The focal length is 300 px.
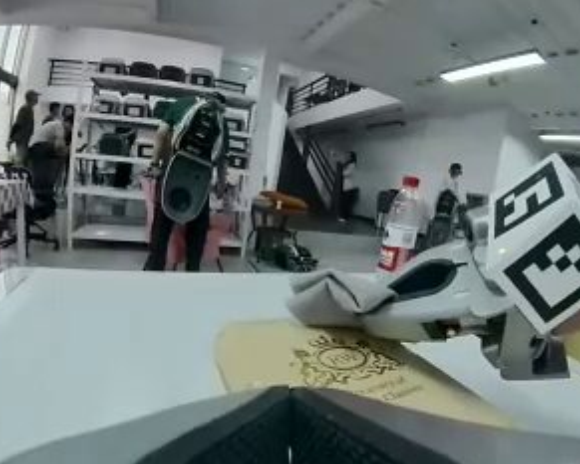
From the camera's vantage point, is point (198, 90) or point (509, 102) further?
point (509, 102)

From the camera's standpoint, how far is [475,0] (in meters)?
2.179

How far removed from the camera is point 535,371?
0.638ft

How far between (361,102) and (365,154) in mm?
1073

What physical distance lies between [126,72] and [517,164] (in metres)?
6.091

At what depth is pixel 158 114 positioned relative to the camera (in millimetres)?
3120

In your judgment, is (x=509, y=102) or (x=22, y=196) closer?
(x=22, y=196)

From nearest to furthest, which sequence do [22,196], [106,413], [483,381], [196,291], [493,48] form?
[106,413] < [483,381] < [196,291] < [22,196] < [493,48]

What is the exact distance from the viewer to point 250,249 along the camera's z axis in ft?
12.660

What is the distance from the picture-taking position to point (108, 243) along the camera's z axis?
3358mm

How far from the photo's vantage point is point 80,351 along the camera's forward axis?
0.258 metres

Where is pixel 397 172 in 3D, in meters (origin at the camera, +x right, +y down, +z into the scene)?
(2.064, -1.157, 5.556)

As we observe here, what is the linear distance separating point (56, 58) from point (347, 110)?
5.354 metres

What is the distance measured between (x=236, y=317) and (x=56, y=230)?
12.052 feet

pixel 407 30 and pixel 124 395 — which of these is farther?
pixel 407 30

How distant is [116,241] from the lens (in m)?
3.484

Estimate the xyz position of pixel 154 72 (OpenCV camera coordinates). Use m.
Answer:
(-1.531, -1.823, 3.034)

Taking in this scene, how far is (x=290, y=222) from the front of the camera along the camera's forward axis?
173.74 inches

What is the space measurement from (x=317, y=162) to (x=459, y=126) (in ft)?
8.966

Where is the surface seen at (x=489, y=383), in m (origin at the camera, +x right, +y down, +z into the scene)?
(0.239, 0.180, 0.298)

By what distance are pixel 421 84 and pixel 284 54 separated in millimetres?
2223

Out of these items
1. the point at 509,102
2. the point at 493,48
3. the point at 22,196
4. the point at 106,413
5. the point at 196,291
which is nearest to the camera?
the point at 106,413

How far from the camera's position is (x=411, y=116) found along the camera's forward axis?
5382mm
